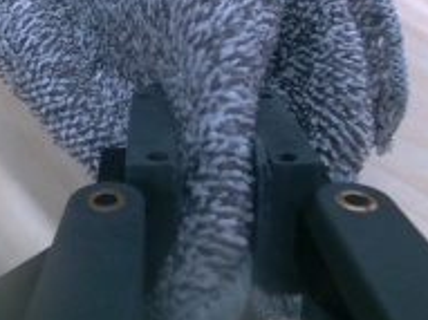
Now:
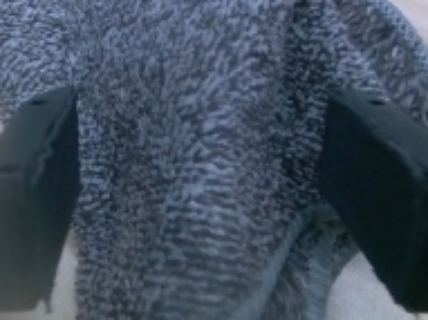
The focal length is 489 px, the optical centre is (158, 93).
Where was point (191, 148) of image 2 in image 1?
moved
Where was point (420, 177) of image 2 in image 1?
on the gripper
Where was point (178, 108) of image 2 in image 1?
moved
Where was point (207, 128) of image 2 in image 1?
moved
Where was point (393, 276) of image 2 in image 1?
on the gripper
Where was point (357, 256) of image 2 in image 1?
out of view
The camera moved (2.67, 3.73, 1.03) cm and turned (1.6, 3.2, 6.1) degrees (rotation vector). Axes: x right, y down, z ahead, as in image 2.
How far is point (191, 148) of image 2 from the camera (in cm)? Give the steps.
Same point in image 1: it moved, so can't triangulate
Depth ~ 8.4 cm
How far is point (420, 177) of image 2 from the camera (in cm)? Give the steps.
Same point in image 1: it moves with the camera, so can't triangulate
Depth ~ 6.7 cm
